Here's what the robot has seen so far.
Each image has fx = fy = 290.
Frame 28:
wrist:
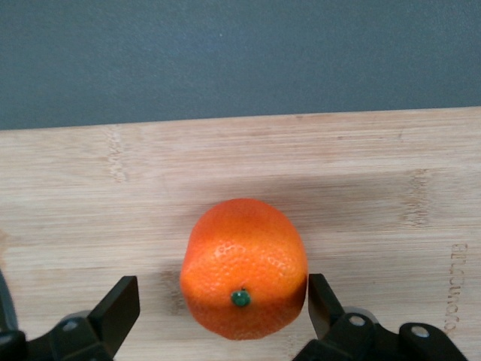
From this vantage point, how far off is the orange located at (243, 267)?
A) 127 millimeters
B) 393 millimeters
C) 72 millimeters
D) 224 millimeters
A
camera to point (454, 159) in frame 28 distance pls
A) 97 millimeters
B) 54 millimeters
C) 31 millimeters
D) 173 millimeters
D
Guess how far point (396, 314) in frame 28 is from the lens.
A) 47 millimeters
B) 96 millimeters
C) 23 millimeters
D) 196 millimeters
D
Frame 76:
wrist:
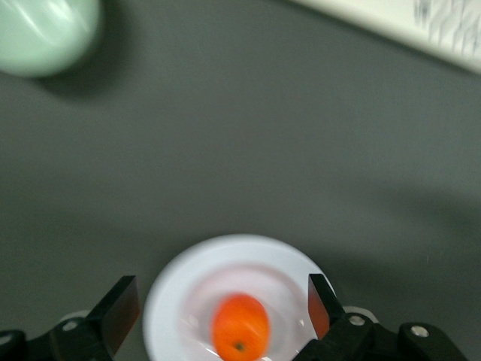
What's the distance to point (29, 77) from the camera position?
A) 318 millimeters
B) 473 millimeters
A
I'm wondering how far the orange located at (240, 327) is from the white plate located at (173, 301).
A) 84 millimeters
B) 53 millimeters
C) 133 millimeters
A
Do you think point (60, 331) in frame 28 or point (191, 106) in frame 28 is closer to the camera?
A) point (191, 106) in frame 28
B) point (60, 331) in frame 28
B
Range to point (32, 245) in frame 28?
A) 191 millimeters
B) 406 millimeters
A
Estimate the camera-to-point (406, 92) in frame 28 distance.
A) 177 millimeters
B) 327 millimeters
A
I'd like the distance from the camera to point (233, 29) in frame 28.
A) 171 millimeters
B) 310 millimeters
A
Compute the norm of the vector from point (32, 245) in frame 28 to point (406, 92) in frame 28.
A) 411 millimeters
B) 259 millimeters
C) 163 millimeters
B
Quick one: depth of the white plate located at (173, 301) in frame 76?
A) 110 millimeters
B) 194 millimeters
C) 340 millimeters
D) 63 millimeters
C
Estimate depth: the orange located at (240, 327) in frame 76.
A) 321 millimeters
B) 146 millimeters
A
